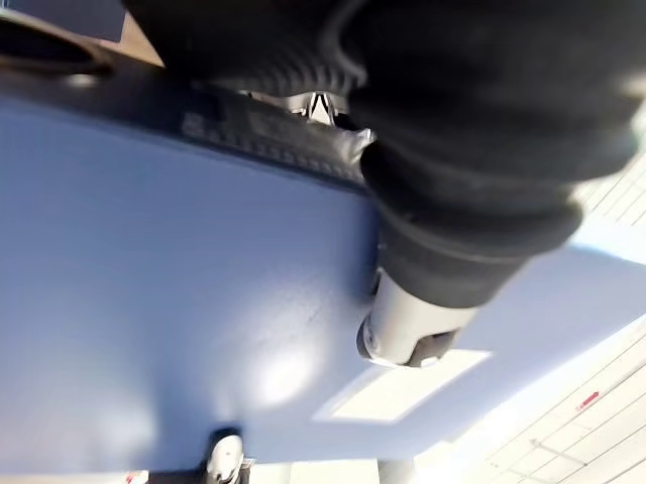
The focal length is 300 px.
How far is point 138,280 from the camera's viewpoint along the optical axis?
88mm

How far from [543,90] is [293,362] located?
0.408ft

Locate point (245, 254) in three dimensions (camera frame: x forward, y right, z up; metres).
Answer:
(0.087, -0.025, -0.001)

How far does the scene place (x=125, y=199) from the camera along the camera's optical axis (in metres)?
0.070

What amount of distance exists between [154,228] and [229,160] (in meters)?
0.028

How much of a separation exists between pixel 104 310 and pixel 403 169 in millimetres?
96

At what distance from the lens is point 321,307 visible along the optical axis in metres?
0.109

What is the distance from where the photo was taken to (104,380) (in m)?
0.119

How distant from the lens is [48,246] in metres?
0.077

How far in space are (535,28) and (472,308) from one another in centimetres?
6.5

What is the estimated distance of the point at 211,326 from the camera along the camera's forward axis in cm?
10.2

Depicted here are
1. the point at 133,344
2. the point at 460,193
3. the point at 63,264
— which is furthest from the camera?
the point at 133,344

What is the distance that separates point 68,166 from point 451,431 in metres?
0.278

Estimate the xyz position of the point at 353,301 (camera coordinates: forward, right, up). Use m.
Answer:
(0.109, 0.008, -0.019)

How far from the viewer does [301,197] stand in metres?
0.077

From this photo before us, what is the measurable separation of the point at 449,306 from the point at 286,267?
47 millimetres

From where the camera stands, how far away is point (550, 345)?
15.8 centimetres

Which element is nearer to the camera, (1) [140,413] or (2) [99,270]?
(2) [99,270]

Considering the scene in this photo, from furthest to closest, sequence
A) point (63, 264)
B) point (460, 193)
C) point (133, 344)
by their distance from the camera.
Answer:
point (133, 344)
point (63, 264)
point (460, 193)

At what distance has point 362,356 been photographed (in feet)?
0.408

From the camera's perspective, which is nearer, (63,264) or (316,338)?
(63,264)

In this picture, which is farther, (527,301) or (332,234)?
(527,301)

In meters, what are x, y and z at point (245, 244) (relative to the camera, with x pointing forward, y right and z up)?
(0.084, -0.024, 0.002)
